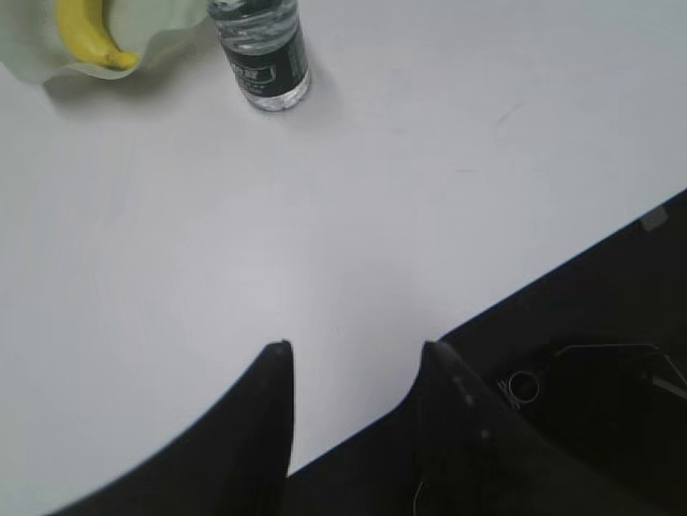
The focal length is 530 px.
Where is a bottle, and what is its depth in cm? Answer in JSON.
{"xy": [259, 31], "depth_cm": 34.6}
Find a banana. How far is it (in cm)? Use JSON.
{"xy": [84, 34], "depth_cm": 43.1}
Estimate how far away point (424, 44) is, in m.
0.449
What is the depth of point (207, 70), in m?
0.452
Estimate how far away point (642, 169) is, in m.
0.409
